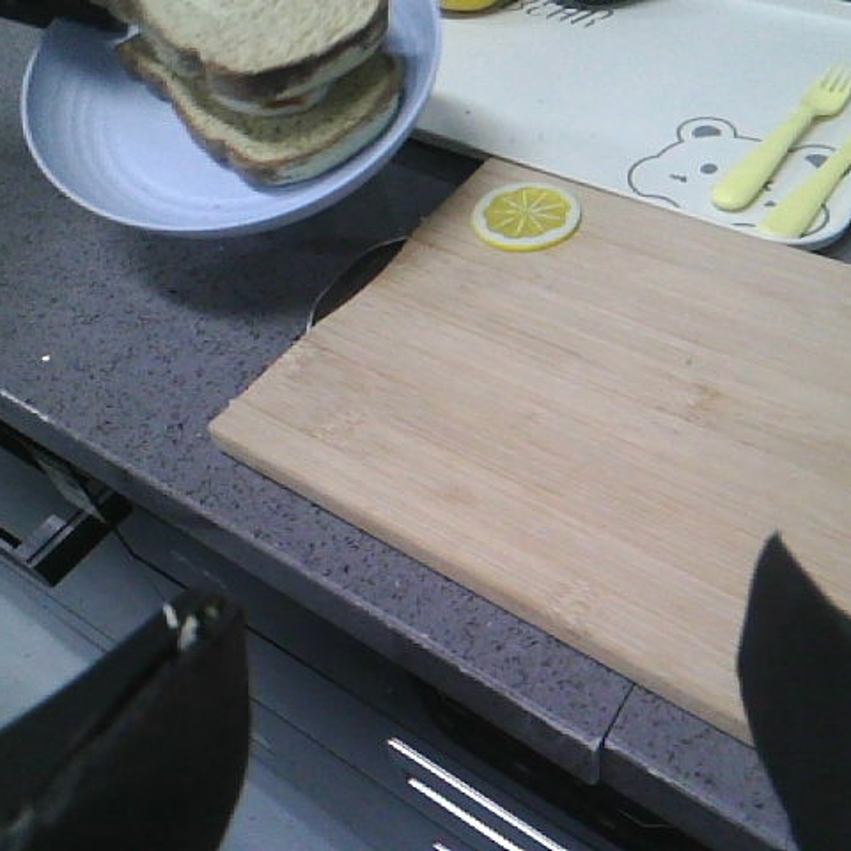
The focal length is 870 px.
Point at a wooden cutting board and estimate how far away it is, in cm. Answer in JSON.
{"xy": [584, 424], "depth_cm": 37.9}
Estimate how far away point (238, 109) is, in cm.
42.7
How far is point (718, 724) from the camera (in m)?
0.302
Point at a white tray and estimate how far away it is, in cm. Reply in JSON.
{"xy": [639, 98], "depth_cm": 56.9}
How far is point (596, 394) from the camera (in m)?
0.389
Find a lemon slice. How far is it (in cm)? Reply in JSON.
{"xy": [520, 217], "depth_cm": 47.1}
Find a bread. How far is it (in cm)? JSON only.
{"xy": [281, 149], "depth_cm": 43.8}
